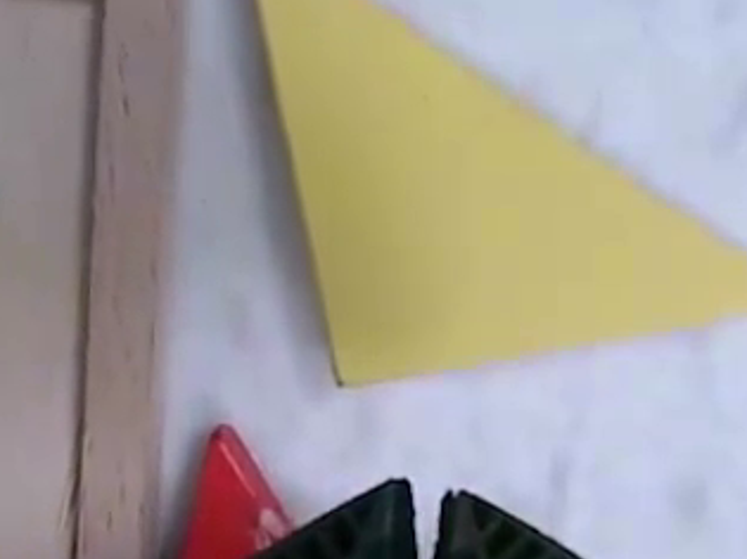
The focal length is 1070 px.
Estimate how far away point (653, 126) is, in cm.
16.2
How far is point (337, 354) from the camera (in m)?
0.159
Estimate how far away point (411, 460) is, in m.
0.170
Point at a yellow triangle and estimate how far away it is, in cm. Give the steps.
Position in the image: (468, 230)
Edge pixels: (336, 379), (524, 103)
Size in pixels = √((524 − 336)² + (379 − 103)²) = 334 px
Physical size ≈ 4.9 cm
Distance = focal length × physical size ÷ size in pixels = 1070 × 4.9 ÷ 334 = 15.7 cm
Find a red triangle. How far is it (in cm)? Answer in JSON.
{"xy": [226, 515], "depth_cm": 16.4}
